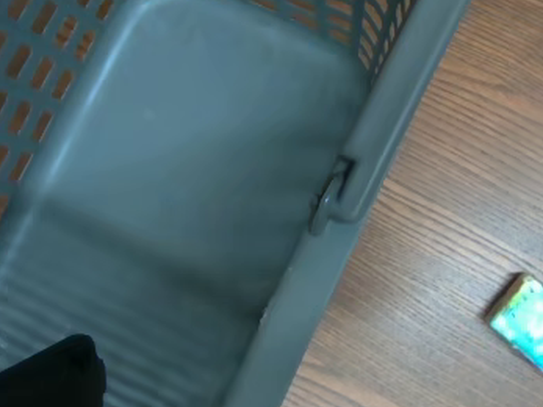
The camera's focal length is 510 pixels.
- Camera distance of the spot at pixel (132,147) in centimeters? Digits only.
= 45.0
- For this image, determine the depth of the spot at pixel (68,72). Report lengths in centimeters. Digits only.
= 43.8
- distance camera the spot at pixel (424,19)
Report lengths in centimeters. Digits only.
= 15.5
